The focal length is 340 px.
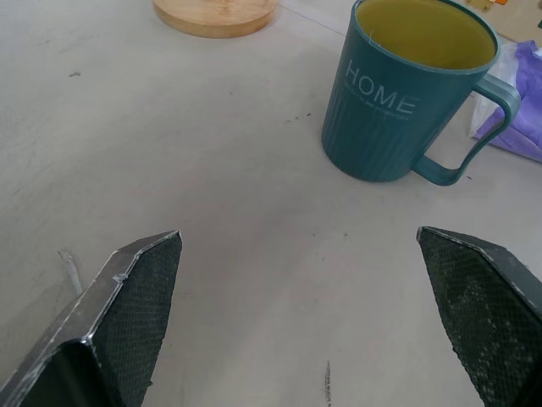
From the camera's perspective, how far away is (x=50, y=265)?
17.4 cm

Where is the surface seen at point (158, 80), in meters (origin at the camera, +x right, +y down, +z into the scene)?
(-0.087, -0.099, 0.264)

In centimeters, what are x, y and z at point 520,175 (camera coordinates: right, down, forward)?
(18.6, -2.1, 24.3)

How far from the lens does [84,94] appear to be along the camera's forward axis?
9.72 inches

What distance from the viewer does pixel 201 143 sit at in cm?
23.2

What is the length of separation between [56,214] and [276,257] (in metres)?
0.130

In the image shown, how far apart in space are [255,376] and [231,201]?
0.099 meters

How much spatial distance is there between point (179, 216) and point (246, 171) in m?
0.053

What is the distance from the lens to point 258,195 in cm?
21.2

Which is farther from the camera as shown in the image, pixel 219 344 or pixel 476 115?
pixel 476 115

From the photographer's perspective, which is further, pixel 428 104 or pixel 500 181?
pixel 500 181

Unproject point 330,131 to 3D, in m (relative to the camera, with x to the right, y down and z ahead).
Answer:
(0.042, -0.048, 0.220)

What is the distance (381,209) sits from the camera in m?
0.214

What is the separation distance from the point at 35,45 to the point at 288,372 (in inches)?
12.35

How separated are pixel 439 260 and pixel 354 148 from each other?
5.09 inches

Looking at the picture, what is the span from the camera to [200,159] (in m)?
0.223

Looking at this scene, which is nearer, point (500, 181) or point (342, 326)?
point (342, 326)

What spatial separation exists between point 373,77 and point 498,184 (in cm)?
13.9

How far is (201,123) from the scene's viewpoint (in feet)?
0.794

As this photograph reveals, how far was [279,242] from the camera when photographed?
0.195 metres

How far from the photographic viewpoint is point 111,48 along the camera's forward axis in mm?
278

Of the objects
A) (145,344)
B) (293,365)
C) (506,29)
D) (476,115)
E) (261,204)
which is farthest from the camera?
(506,29)

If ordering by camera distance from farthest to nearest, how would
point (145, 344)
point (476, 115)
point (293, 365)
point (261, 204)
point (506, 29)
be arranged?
point (506, 29)
point (476, 115)
point (261, 204)
point (293, 365)
point (145, 344)
